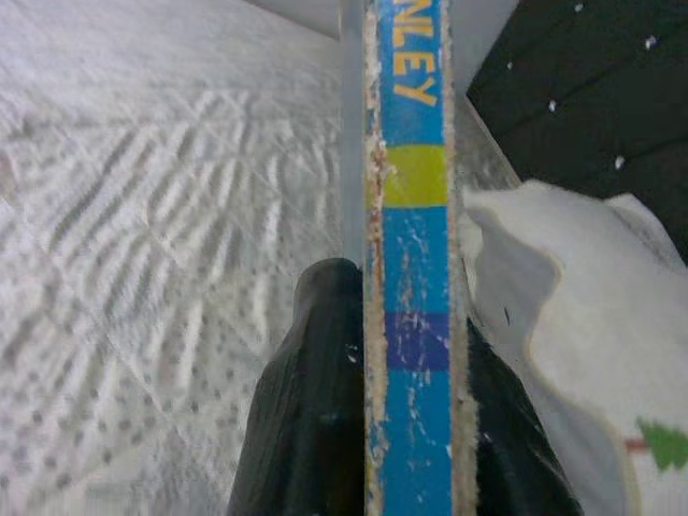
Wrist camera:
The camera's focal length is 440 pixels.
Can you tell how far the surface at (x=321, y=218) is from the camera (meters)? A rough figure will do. Around 0.62 m.
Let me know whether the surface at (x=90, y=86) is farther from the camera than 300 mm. Yep.
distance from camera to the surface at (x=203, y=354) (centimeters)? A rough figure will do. Around 39 cm.
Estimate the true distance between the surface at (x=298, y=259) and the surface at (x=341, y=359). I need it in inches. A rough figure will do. Around 19 in.
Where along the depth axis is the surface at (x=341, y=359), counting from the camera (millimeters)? Around 66 mm.
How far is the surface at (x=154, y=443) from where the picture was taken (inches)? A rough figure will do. Around 13 in.
